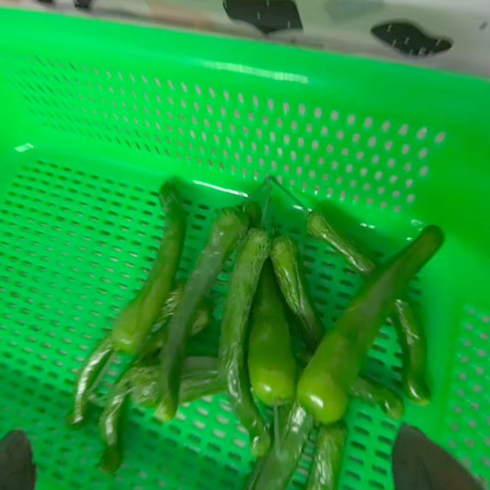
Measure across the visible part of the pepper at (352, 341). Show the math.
Physical size ~ 9.0 cm
Edges: (311, 413), (410, 242)
Size in pixels = sqrt((410 - 311)**2 + (413 - 242)**2) = 198 px
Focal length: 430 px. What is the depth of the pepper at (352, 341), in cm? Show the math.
Distance from the camera = focal length * physical size / size in pixels = 430 * 9.0 / 198 = 19.5 cm
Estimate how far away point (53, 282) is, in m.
0.280
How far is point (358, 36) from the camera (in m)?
0.295
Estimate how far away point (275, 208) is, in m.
0.253
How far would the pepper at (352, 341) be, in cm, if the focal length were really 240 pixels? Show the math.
Distance from the camera = focal length * physical size / size in pixels = 240 * 9.0 / 198 = 10.9 cm
